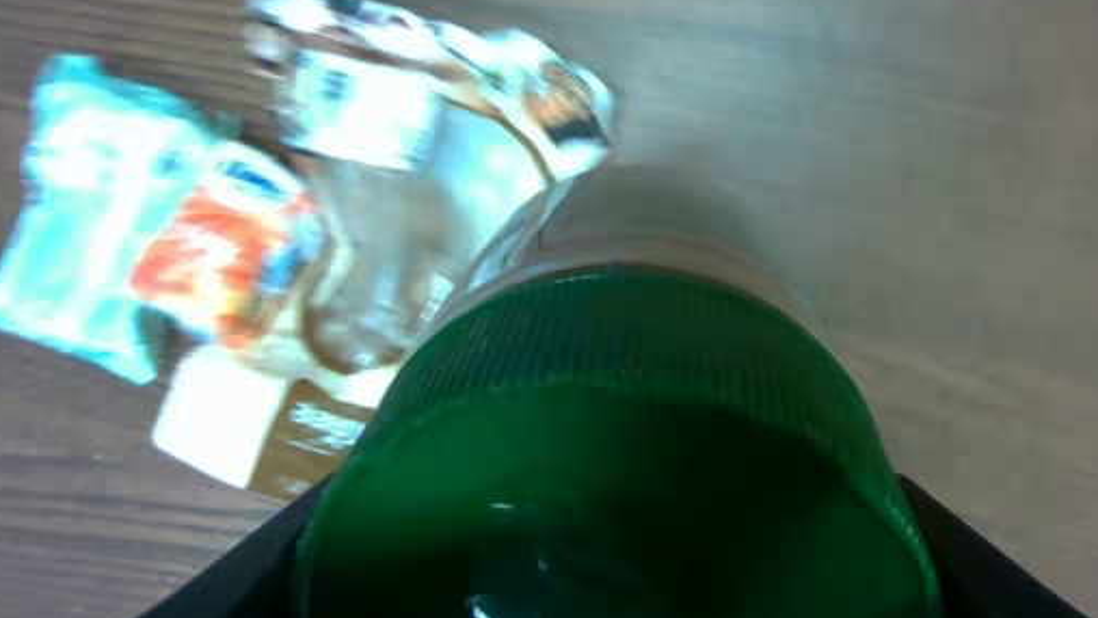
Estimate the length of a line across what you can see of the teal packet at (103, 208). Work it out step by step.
True span ≈ 11.9 cm
Endpoints: (58, 348), (143, 85)
Apparent span = √((143 - 58)² + (348 - 85)²) = 276 px
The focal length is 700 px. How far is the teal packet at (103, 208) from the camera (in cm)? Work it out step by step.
Depth = focal length × true span / apparent span = 700 × 11.9 / 276 = 30.2 cm
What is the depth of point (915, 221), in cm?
31.0
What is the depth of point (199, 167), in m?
0.294
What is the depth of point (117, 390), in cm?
33.5
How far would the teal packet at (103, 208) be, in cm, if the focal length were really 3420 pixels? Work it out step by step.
Depth = focal length × true span / apparent span = 3420 × 11.9 / 276 = 147.5 cm
